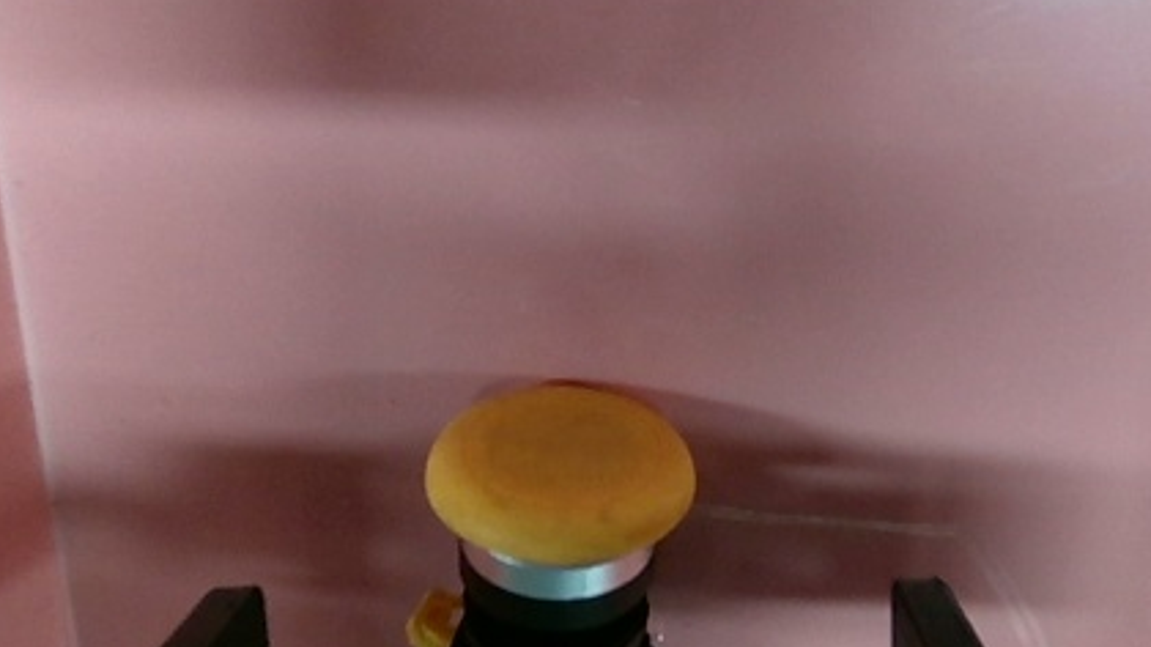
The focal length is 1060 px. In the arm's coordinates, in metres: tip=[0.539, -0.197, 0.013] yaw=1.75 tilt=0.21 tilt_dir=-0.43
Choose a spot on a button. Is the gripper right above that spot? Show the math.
Button: at (557, 596)
Where the gripper would land: (583, 615)
Gap right in the picture ≈ -0.003 m
Gap up in the picture ≈ 0.009 m
Picture right, in the arm's axes = (cos(yaw), sin(yaw)) = (cos(1.75), sin(1.75)) = (-0.178, 0.984)
Picture up, in the arm's axes = (-sin(yaw), cos(yaw)) = (-0.984, -0.178)
Move = gap right × picture right + gap up × picture up = -0.003 × (-0.178, 0.984) + 0.009 × (-0.984, -0.178) = (-0.008, -0.005) m
Goal = tip + move = (0.539, -0.197) + (-0.008, -0.005) = (0.531, -0.202) m
Distance to move = √((-0.008)² + (-0.005)²) = 0.009 m
Lined up (within 0.02 m)? 0.009 < 0.02, so yes
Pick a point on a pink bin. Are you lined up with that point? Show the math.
Pink bin: at (675, 116)
Where the gripper would land: (583, 615)
Gap right in the picture ≈ 0.013 m
Gap up in the picture ≈ 0.075 m
Picture right, in the arm's axes = (cos(yaw), sin(yaw)) = (cos(1.75), sin(1.75)) = (-0.178, 0.984)
Picture up, in the arm's axes = (-sin(yaw), cos(yaw)) = (-0.984, -0.178)
Move = gap right × picture right + gap up × picture up = 0.013 × (-0.178, 0.984) + 0.075 × (-0.984, -0.178) = (-0.076, -0.001) m
Goal = tip + move = (0.539, -0.197) + (-0.076, -0.001) = (0.463, -0.198) m
Distance to move = √((-0.076)² + (-0.001)²) = 0.076 m
Lined up (within 0.02 m)? 0.076 ≥ 0.02, so no
